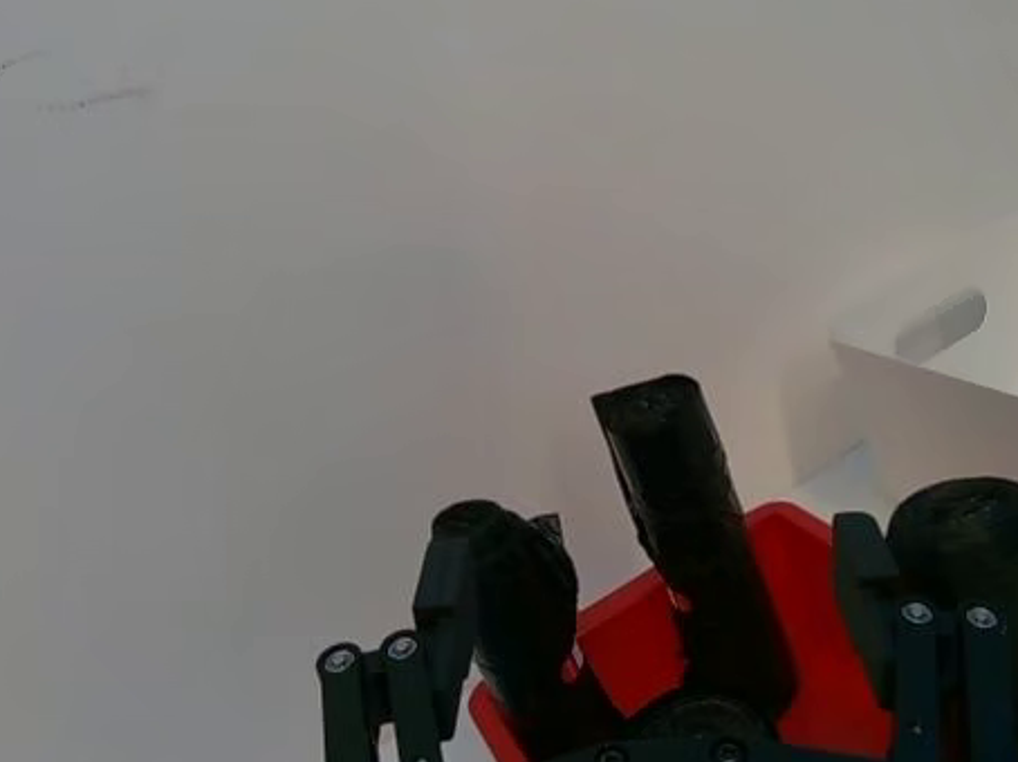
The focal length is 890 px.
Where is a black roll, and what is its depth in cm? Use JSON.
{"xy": [660, 429], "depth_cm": 35.9}
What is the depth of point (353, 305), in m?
0.43
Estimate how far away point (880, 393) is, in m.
0.47
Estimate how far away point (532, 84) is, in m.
0.46
